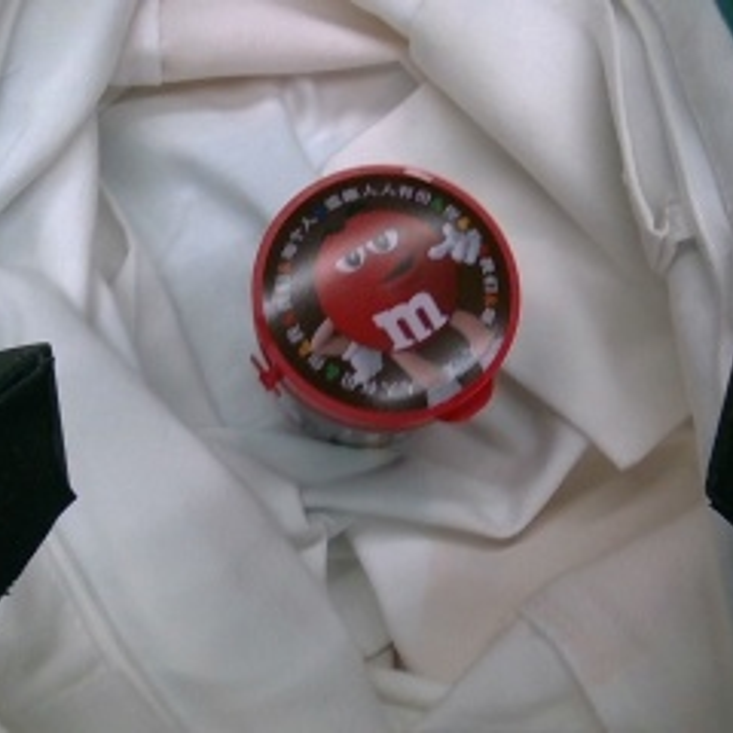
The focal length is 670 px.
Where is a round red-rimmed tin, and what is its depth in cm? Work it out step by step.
Position in the image: (386, 276)
Edges: (255, 305), (517, 305)
Size in the image = 517 − 255 = 262 px
True size ≈ 6.2 cm
Depth = focal length × true size ÷ size in the image = 670 × 6.2 ÷ 262 = 15.9 cm
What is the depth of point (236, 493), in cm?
16.5
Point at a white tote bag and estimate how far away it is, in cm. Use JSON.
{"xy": [490, 578], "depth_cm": 19.7}
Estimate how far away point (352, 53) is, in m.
0.24
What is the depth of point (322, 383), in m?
0.15
